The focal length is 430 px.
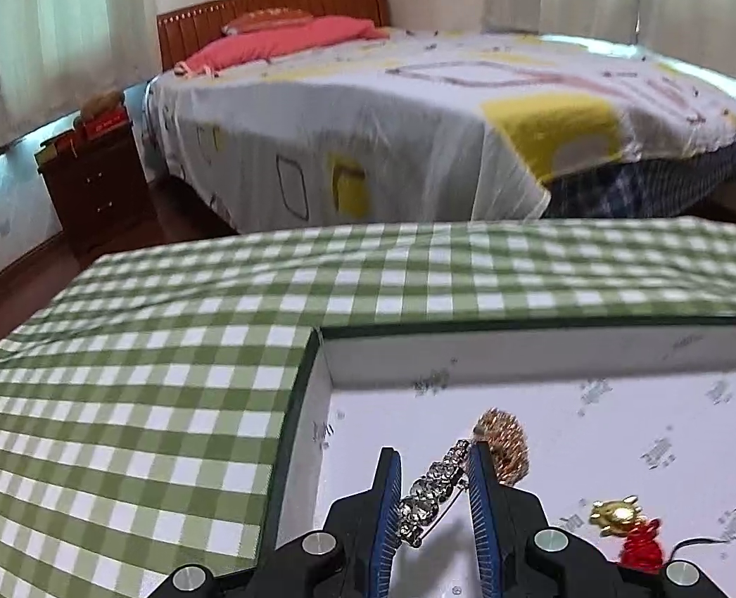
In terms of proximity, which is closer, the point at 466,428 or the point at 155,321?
the point at 466,428

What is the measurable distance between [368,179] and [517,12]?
1.648m

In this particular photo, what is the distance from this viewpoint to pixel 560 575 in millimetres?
59

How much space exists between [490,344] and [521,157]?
24.7cm

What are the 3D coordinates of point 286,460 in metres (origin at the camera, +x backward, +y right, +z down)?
(-0.139, -0.029, 0.054)

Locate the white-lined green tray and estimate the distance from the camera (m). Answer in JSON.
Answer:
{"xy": [360, 361], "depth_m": 0.190}

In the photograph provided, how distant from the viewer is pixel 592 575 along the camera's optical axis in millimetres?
55

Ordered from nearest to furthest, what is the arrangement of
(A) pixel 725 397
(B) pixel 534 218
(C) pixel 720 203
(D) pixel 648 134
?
(A) pixel 725 397
(B) pixel 534 218
(D) pixel 648 134
(C) pixel 720 203

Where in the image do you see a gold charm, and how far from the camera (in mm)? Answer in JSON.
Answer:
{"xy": [617, 513], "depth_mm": 123}

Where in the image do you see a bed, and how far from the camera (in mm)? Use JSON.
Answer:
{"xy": [430, 115], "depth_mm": 397}

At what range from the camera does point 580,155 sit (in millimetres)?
417

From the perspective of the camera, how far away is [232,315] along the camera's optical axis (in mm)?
257

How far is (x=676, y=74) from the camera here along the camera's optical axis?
954 mm

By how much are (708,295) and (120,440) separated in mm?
351

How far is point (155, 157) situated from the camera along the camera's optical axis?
77.09 inches

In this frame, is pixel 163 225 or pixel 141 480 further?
pixel 163 225

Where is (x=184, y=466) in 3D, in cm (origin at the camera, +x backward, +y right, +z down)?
(-17.5, -8.7, 7.3)

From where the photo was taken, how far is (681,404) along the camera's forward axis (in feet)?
0.519

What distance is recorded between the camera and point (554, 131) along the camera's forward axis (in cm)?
38.5

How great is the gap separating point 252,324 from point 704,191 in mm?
1066
